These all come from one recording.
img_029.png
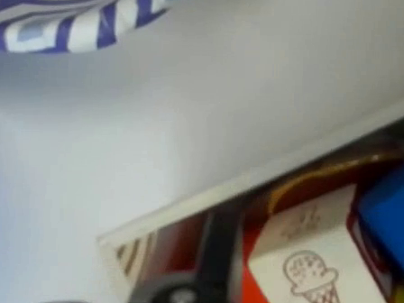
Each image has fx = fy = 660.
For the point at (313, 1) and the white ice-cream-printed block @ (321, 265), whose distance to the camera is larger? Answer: point at (313, 1)
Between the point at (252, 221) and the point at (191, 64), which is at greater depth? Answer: point at (191, 64)
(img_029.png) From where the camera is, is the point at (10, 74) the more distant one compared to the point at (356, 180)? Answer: yes
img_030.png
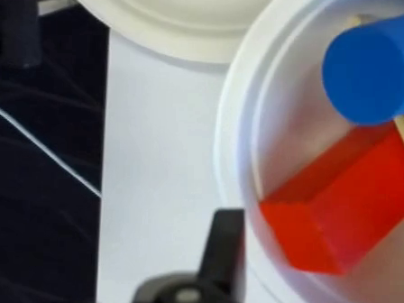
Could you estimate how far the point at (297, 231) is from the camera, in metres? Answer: 0.209
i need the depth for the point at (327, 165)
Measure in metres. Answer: 0.226
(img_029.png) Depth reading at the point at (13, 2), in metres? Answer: 0.235
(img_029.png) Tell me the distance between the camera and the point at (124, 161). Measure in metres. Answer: 0.242
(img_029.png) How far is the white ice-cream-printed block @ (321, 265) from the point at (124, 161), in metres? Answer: 0.101
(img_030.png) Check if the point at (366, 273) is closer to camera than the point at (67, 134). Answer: yes
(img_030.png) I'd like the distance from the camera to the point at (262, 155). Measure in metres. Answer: 0.226
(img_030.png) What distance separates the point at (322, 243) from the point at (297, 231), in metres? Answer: 0.010
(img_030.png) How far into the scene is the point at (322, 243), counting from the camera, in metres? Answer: 0.203
